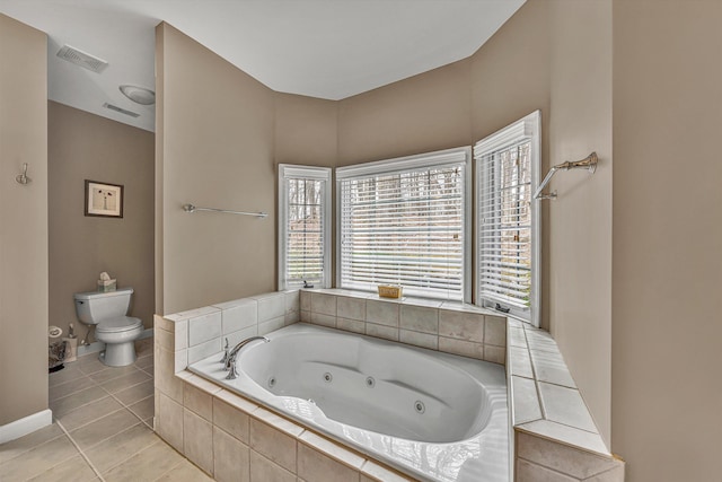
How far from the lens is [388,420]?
187 cm

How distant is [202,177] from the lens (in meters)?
2.02

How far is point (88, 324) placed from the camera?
288cm

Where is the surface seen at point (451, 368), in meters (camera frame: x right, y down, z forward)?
(0.57, 0.80, 1.74)

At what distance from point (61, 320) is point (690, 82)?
4398 millimetres

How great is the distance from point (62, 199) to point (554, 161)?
13.7 ft

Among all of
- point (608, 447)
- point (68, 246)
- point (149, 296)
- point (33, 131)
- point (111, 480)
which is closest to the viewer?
point (608, 447)

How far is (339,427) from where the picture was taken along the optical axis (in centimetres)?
119

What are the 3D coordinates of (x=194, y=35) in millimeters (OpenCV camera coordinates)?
(-1162, -1434, 1942)

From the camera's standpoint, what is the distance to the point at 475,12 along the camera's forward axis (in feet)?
5.66

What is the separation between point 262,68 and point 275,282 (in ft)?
6.09

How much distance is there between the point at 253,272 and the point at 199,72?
1.57 m

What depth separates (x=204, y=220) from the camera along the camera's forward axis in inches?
80.7

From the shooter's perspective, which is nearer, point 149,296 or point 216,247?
point 216,247

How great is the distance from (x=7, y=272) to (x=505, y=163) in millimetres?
3211

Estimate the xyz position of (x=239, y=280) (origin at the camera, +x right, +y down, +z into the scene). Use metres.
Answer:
(-1.01, 0.33, 2.31)

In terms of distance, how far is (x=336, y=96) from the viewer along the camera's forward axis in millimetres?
2727

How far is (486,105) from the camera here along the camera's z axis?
1984 mm

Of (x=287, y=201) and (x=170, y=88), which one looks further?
(x=287, y=201)

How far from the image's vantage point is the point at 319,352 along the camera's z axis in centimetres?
223

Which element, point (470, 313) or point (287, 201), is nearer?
point (470, 313)

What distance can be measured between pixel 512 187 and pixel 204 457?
2389mm

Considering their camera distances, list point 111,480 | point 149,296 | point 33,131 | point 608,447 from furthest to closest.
point 149,296 → point 33,131 → point 111,480 → point 608,447
